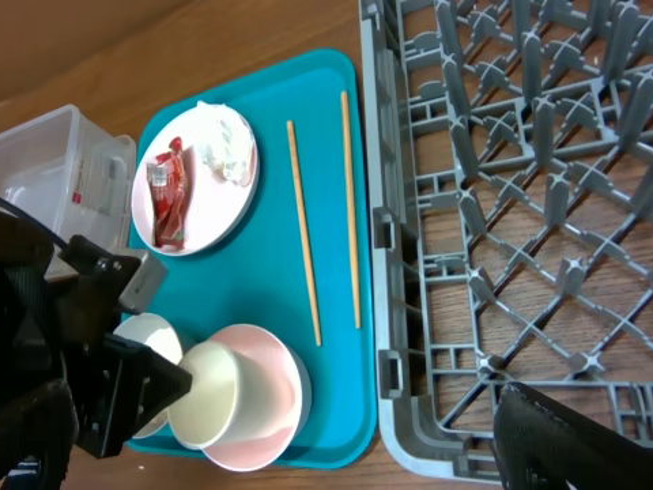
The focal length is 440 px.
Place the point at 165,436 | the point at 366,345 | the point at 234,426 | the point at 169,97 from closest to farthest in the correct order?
1. the point at 234,426
2. the point at 366,345
3. the point at 165,436
4. the point at 169,97

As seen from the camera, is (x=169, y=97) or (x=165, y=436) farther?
(x=169, y=97)

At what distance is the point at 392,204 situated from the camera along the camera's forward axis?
13.35 inches

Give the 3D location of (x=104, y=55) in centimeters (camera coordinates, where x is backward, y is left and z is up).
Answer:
(-68.8, 36.6, 31.3)

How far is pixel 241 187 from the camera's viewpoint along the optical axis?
480 millimetres

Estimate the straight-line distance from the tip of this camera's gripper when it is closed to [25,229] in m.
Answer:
0.188

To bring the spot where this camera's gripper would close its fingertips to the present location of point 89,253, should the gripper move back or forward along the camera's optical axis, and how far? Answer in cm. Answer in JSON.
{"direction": "forward", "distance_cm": 18.4}

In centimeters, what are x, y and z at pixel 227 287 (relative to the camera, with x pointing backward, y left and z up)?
(-46.3, 10.6, -4.6)

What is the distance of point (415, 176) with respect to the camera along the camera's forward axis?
39.2 cm

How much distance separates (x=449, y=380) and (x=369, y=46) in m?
0.265

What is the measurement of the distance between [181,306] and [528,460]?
44.4 cm

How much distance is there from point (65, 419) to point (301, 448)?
13.08 inches

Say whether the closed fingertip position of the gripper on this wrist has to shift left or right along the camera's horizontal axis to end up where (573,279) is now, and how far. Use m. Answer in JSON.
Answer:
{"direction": "right", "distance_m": 0.157}

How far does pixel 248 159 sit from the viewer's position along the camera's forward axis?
1.554ft

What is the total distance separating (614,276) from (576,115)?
0.123 meters

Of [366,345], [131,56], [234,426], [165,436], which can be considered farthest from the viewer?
[131,56]

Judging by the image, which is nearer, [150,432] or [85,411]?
[85,411]

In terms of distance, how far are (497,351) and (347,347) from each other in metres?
0.120

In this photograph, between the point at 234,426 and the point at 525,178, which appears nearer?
the point at 234,426

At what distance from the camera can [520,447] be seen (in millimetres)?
90

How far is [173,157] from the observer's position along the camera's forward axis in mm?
522

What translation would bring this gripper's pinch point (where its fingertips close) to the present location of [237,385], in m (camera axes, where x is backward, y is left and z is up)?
(-0.232, 0.058, -0.071)

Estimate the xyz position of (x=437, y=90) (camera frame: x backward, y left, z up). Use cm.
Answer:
(-40.6, -9.8, 13.9)

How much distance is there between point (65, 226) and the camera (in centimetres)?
46.1

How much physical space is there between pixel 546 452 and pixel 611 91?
352 mm

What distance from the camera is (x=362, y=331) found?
15.38 inches

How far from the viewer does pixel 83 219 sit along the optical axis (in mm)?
487
